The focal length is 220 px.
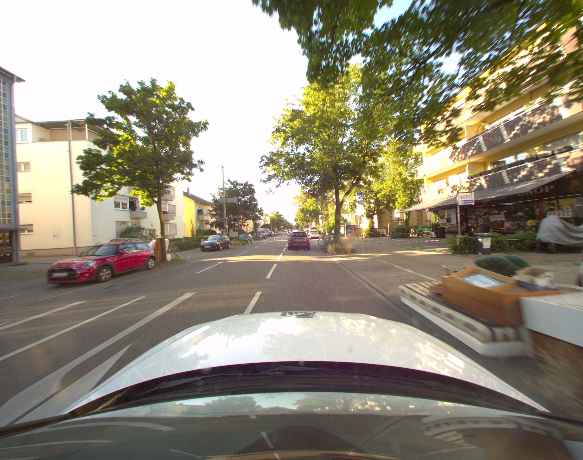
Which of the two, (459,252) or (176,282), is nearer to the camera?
(176,282)

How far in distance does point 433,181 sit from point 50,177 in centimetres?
3640

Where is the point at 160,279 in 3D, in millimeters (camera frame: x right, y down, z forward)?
(-4853, 1789, 7827)

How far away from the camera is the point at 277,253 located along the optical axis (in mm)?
14597

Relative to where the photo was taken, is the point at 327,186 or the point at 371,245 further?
the point at 371,245

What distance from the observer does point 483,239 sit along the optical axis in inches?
358

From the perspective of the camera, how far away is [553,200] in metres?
16.8

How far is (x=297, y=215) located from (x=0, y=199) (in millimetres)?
51443

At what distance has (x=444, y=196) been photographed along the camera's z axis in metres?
18.7

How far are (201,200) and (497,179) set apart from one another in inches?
1849

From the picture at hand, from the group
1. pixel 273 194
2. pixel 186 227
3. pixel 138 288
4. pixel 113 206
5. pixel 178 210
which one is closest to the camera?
pixel 138 288

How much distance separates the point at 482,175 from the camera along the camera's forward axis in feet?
52.9

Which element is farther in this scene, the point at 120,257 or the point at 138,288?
the point at 120,257

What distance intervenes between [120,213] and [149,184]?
54.1ft

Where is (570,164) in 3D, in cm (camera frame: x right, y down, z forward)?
(1266, -294, 1004)

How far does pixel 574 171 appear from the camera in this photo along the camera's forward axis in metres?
9.82

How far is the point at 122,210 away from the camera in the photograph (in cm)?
2371

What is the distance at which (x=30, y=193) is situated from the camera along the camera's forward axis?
19.8m

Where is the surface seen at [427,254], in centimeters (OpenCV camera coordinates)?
(619, 122, 1027)

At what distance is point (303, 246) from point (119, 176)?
37.4 feet

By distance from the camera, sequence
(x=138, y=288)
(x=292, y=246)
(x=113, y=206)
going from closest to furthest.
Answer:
(x=138, y=288)
(x=292, y=246)
(x=113, y=206)

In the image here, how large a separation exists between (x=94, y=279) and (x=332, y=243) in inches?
476

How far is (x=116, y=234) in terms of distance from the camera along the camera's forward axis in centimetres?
2259
